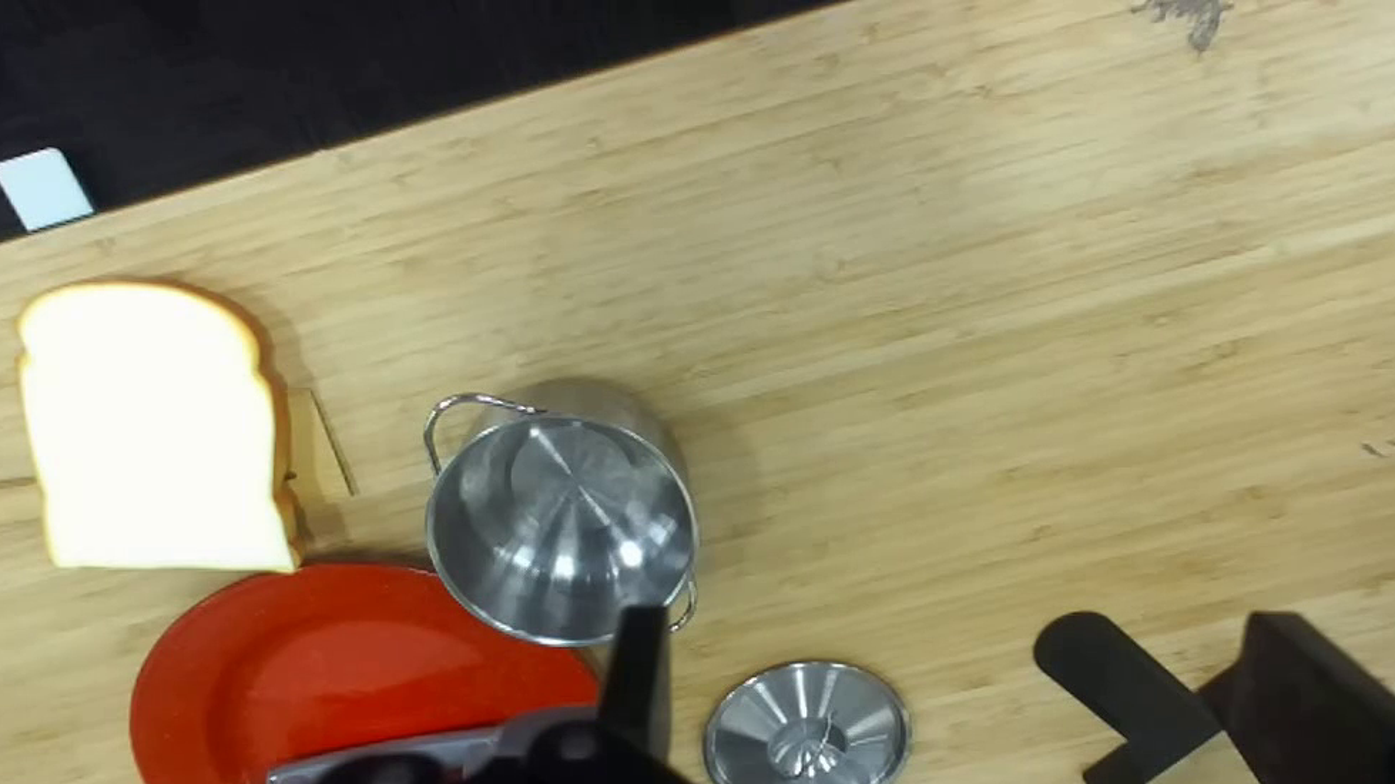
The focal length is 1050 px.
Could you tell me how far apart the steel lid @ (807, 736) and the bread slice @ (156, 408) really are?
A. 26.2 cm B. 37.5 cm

B

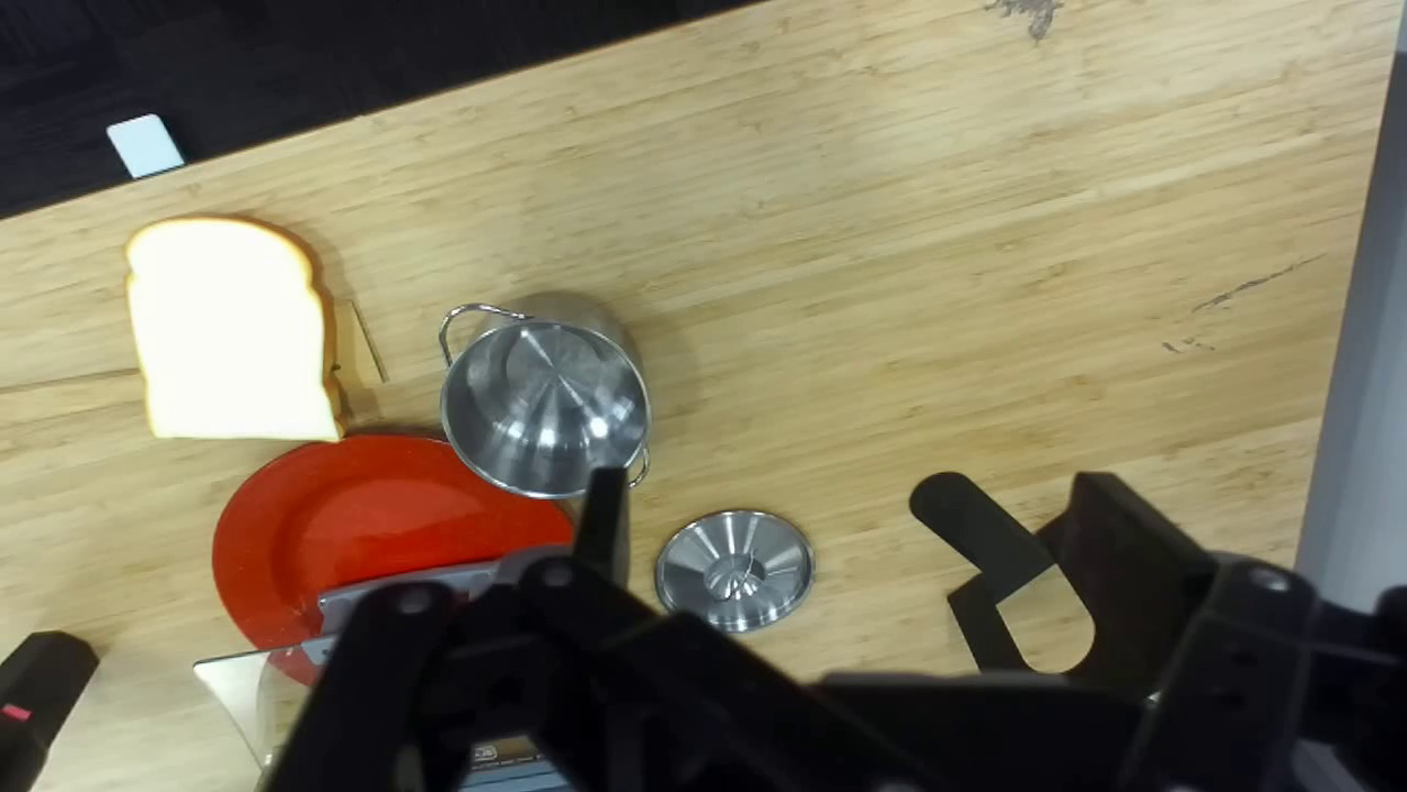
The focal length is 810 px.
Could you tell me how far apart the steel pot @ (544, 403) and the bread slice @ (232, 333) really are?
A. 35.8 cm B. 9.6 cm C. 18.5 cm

C

